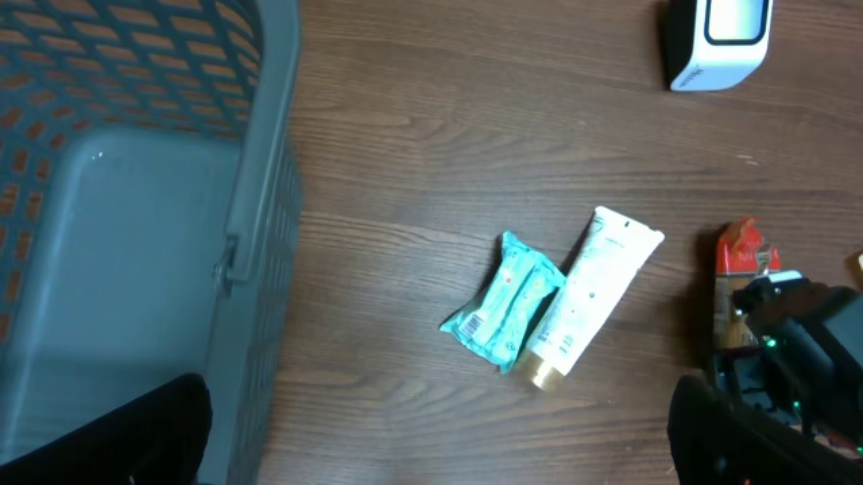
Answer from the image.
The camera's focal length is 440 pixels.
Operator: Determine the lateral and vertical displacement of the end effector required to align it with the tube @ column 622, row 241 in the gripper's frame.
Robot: 19.9 cm right / 12.9 cm down
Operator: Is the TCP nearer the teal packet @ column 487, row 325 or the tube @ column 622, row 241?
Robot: The teal packet
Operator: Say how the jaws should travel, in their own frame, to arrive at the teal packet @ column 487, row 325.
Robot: 5.4 cm right / 19.7 cm down / 29.1 cm forward
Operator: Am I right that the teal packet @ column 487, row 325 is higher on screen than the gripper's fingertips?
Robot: Yes
